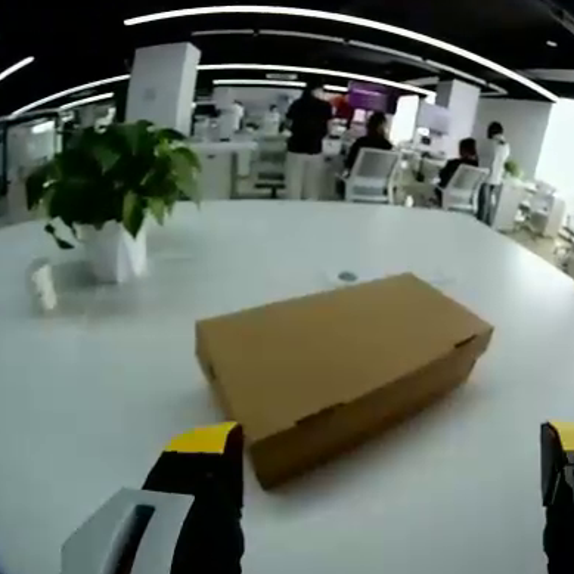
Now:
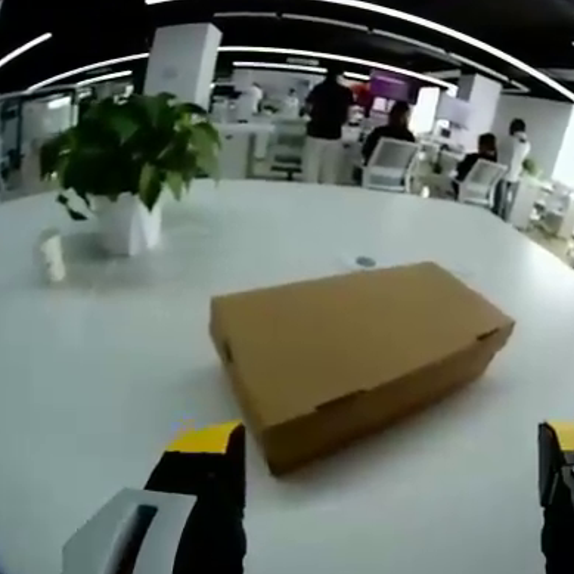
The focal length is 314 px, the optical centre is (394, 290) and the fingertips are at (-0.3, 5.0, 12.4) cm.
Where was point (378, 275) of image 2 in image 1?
[359, 289]
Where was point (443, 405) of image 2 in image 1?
[423, 414]
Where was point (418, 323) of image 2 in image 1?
[396, 335]
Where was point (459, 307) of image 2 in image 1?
[438, 316]
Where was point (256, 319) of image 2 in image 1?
[239, 339]
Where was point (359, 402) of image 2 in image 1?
[337, 415]
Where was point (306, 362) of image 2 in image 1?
[287, 378]
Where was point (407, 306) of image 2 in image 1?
[386, 318]
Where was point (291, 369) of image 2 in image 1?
[272, 385]
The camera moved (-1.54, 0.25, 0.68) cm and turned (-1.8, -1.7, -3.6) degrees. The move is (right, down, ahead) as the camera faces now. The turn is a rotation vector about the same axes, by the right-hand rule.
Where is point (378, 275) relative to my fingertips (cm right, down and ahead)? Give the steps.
In image 1: (359, 289)
Lens distortion: small
Without the rotation = (359, 289) rotated by (1.8, 1.7, 3.6) degrees = (369, 277)
Disparity in x = 369 - 378 = -9 px, too small to triangulate
Depth by eye: about 37.4 cm
Right of the camera = (x - centre x) * depth / focal length = (378 - 394) * 37.4 / 314 = -1.9 cm
Down from the camera = (y - centre y) * depth / focal length = (275 - 290) * 37.4 / 314 = -1.8 cm
Offset = (right, down, depth) - fingertips = (-1.9, -1.8, 37.4) - (-0.3, 5.0, 12.4) = (-1.6, -6.8, 25.0) cm
Between the fingers? no
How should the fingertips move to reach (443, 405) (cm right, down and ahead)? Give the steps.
In image 1: (423, 414)
Lens distortion: too large to triangulate
Depth by eye: about 34.0 cm
Right of the camera: about 5.6 cm
Down from the camera: about 13.1 cm
Offset = (right, down, depth) - fingertips = (5.6, 13.1, 34.0) - (-0.3, 5.0, 12.4) = (5.9, 8.1, 21.6) cm
Between the fingers? no
